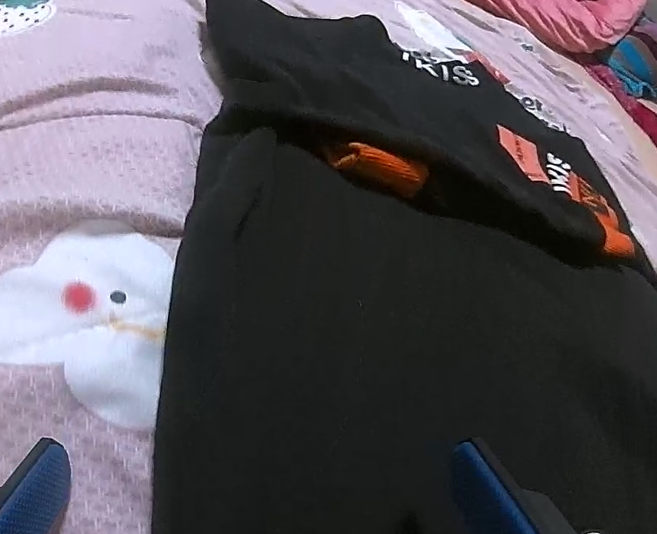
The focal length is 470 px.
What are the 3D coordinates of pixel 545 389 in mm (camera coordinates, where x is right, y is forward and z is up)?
(101, 192, -52)

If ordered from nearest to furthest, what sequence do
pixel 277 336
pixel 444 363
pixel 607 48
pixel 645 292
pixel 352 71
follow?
pixel 277 336
pixel 444 363
pixel 352 71
pixel 645 292
pixel 607 48

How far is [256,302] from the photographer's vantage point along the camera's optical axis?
146 millimetres

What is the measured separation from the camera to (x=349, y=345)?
15.5 cm

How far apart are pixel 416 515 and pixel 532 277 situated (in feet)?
0.550

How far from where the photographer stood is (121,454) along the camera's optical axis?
0.357 feet

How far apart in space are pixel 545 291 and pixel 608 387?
6.6cm

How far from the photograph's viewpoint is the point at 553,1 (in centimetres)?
105.7

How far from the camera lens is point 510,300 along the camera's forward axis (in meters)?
0.223

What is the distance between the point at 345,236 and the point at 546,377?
0.114m

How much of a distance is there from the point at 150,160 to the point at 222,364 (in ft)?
0.331

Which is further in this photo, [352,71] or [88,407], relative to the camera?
[352,71]

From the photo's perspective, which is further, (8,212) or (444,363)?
(444,363)

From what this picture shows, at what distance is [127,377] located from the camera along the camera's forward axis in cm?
12.1

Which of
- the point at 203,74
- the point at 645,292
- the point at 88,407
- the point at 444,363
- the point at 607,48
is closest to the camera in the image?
the point at 88,407

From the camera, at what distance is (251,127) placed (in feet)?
0.705

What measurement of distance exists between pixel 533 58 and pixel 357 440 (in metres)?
0.853

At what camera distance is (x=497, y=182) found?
262 mm

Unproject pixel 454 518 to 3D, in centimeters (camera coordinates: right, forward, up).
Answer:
(4.4, 13.3, -8.0)

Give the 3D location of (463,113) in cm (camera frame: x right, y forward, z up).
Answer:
(11.1, 35.2, 12.3)

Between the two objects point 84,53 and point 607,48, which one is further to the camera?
point 607,48

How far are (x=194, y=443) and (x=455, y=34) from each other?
2.027 ft

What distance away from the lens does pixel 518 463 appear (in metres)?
0.159
